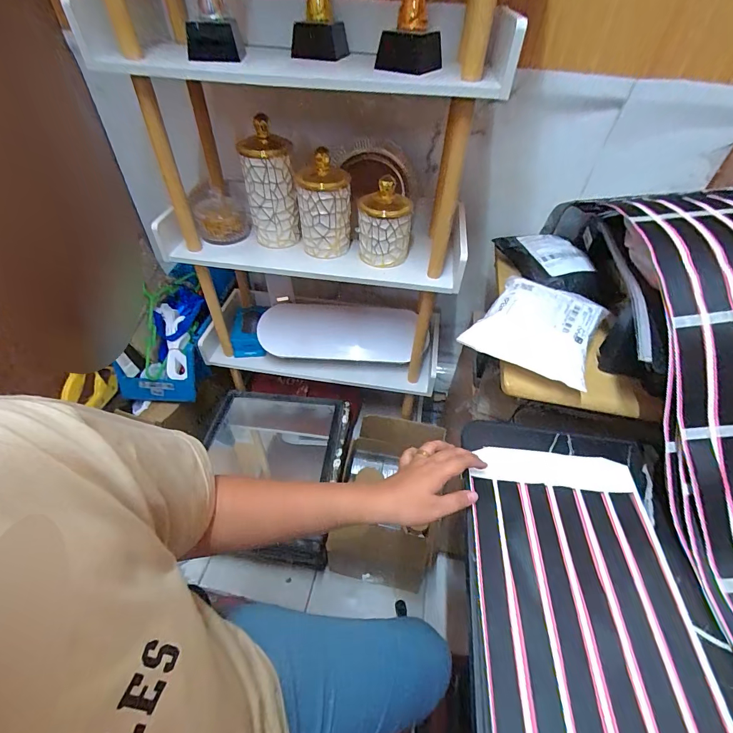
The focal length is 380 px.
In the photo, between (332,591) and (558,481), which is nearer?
(558,481)

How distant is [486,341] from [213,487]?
1.329ft

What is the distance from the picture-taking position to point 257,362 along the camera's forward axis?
3.170ft

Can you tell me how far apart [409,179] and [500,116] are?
230mm

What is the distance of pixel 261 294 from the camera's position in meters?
1.068

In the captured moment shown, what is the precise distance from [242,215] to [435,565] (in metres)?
0.963

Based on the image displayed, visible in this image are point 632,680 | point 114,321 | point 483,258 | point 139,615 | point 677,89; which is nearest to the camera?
point 139,615

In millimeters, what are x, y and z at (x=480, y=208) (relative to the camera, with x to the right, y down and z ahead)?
(309, -430, 1026)

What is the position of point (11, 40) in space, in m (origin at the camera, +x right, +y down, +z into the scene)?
(-0.522, -0.479, 0.555)

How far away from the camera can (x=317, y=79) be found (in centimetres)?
50.0

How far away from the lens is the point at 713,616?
37.8cm

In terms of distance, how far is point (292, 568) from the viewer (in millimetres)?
1037

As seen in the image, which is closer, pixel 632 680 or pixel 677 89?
pixel 632 680

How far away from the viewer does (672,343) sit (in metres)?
0.430

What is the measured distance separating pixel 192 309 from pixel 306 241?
49.8 centimetres

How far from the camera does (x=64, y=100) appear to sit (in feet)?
2.155

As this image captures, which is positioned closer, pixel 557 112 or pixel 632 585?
pixel 632 585

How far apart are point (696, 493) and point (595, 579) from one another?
0.489ft

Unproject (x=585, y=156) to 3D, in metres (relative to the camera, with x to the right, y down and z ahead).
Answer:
(0.490, -0.469, 0.842)

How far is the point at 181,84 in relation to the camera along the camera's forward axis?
571 millimetres

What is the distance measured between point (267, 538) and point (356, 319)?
1.984 feet

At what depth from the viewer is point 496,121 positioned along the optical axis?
2.733 feet

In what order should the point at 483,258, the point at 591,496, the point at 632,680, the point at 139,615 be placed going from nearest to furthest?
the point at 139,615, the point at 632,680, the point at 591,496, the point at 483,258
